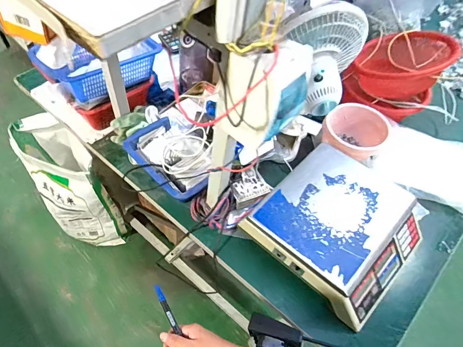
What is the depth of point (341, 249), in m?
0.596
